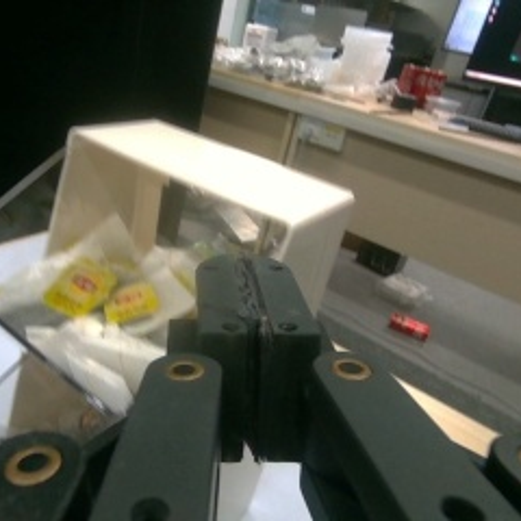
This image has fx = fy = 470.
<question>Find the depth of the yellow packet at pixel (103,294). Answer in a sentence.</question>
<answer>The camera is 24.4 cm from the yellow packet at pixel (103,294).</answer>
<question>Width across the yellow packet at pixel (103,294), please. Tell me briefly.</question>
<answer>Approximately 3.1 cm.</answer>
